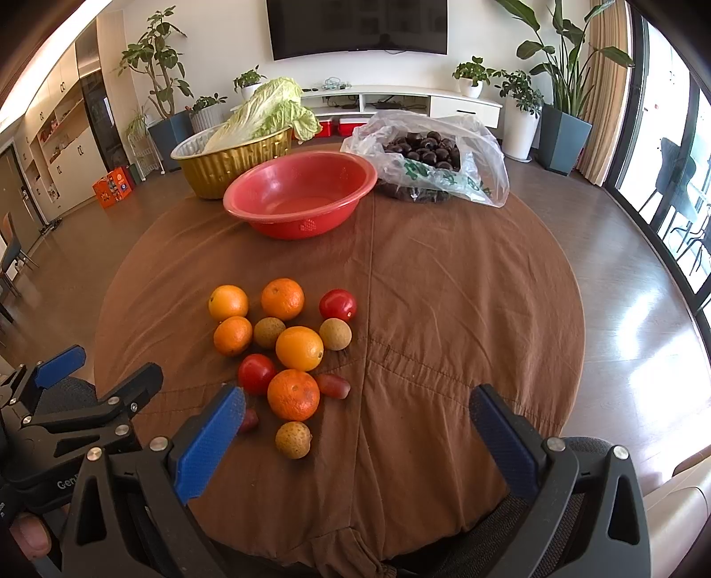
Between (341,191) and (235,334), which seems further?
(341,191)

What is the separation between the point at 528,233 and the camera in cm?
32.0

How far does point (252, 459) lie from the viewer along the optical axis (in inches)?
6.63

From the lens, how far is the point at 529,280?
26.6 centimetres

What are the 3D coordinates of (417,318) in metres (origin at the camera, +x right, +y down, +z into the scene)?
(0.054, 0.009, 0.241)

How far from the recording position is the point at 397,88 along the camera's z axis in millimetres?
1560

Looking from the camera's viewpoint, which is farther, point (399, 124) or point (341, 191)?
point (399, 124)

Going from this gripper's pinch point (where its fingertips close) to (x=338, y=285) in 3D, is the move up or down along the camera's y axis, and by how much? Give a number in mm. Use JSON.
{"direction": "up", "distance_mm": 60}

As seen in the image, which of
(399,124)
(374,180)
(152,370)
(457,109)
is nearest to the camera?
(152,370)

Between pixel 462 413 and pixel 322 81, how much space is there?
95.50 inches

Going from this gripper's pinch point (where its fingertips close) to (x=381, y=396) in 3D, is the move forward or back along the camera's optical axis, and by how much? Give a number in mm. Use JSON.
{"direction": "forward", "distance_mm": 68}

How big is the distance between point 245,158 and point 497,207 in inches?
15.72

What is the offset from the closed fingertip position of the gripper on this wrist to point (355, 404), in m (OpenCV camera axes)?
(-0.002, 0.035, 0.065)

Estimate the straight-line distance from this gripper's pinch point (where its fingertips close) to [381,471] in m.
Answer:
0.083

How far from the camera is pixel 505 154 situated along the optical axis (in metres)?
1.691

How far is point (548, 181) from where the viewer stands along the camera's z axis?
149.1 cm

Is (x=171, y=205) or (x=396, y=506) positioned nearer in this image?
(x=396, y=506)

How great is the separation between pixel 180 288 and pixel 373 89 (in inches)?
81.45

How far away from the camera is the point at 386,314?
0.245m

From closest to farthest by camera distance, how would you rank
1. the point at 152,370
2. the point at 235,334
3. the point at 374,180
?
1. the point at 152,370
2. the point at 235,334
3. the point at 374,180

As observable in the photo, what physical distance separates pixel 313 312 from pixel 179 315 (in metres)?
0.155

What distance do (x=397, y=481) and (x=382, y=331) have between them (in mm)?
124

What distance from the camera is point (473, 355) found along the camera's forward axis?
8.41 inches

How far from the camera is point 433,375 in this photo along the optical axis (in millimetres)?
205

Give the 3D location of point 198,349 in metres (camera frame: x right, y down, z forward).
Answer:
(-0.152, 0.039, 0.228)

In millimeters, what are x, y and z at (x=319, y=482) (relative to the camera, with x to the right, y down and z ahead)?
(-25, 118, 157)

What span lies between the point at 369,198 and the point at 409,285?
0.583 feet
